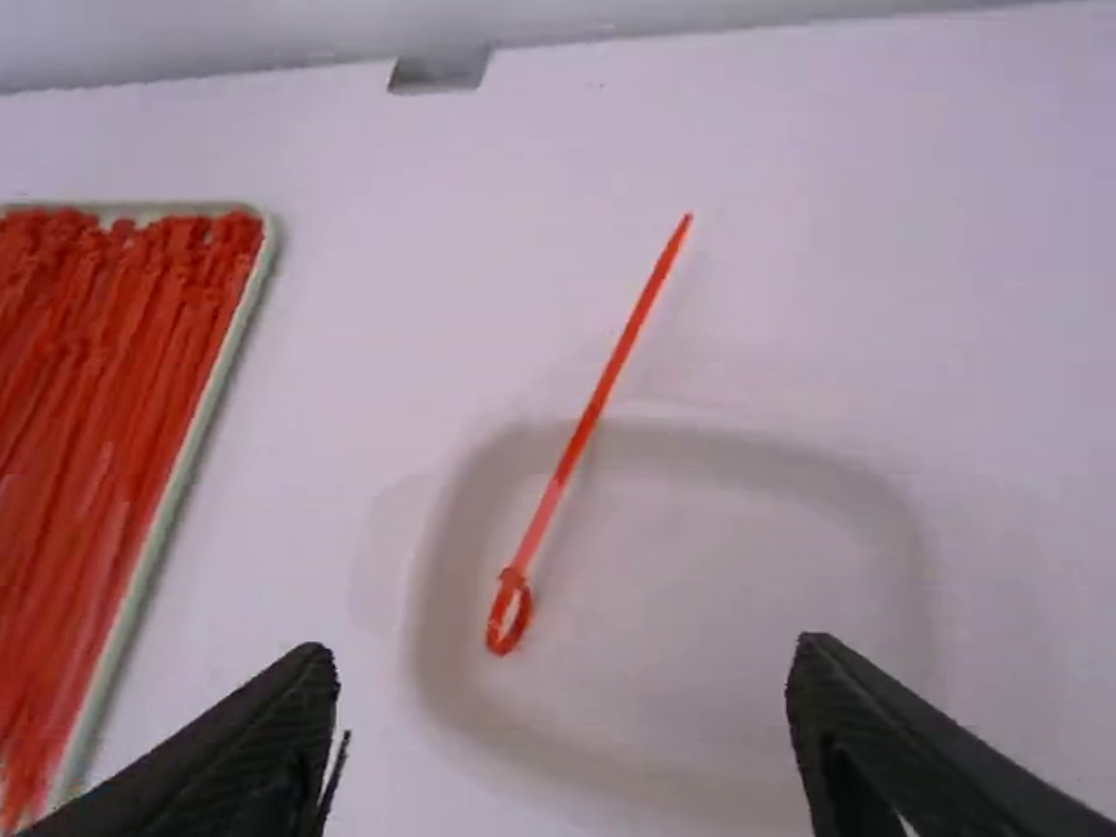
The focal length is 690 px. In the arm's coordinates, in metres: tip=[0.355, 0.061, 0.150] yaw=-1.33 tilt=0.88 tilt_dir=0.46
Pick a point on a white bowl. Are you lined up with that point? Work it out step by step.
White bowl: at (837, 506)
Spot straight below the gripper: (690, 701)
Error right in the picture ≈ 0.062 m
Error up in the picture ≈ 0.068 m
Picture right, in the arm's axes = (cos(yaw), sin(yaw)) = (cos(-1.33), sin(-1.33)) = (0.238, -0.971)
Picture up, in the arm's axes = (-sin(yaw), cos(yaw)) = (0.971, 0.238)
Move = error right · picture right + error up · picture up = 0.062 · (0.238, -0.971) + 0.068 · (0.971, 0.238) = (0.081, -0.044) m
Target = tip + move = (0.355, 0.061) + (0.081, -0.044) = (0.436, 0.017) m
Length of the move = √(0.081² + (-0.044)²) = 0.092 m
Lined up (within 0.02 m)? 0.092 ≥ 0.02, so no
